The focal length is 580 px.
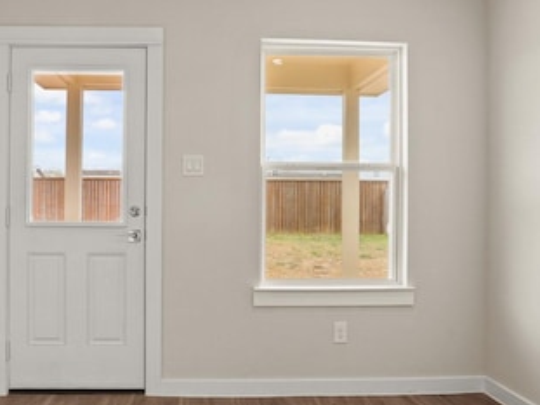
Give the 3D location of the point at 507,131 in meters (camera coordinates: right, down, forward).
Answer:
(1.34, -0.40, 3.42)

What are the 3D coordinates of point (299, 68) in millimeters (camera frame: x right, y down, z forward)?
(171, -819, 3577)

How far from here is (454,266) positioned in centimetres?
360

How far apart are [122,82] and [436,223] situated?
2060mm

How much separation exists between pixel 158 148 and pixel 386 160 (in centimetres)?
140

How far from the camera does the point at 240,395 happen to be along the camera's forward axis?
3.35m

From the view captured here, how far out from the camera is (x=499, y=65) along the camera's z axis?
3.51 meters

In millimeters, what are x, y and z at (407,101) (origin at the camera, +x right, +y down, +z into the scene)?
(811, -604, 3564)

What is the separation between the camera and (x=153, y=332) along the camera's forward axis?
3.31 meters

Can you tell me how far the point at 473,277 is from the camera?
3.62 metres

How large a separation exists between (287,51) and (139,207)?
4.26 ft

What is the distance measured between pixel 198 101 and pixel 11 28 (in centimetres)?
116

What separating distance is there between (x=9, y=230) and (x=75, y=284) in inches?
19.5

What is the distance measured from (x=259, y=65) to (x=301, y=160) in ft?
2.05

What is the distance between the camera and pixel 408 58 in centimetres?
356

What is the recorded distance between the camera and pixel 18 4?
3.25m

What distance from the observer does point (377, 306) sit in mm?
3518

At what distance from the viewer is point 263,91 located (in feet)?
11.3
